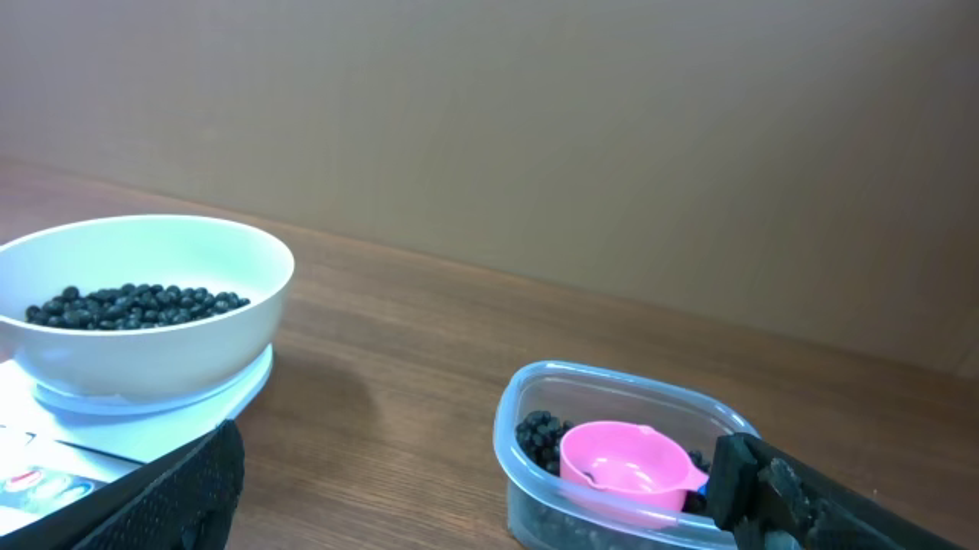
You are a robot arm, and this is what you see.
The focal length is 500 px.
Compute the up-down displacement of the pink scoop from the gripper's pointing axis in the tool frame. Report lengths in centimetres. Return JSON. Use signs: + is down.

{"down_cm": 16.5}

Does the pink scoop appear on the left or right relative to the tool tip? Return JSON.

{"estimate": "right"}

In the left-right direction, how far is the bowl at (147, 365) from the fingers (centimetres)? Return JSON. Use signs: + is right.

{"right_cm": -17.7}

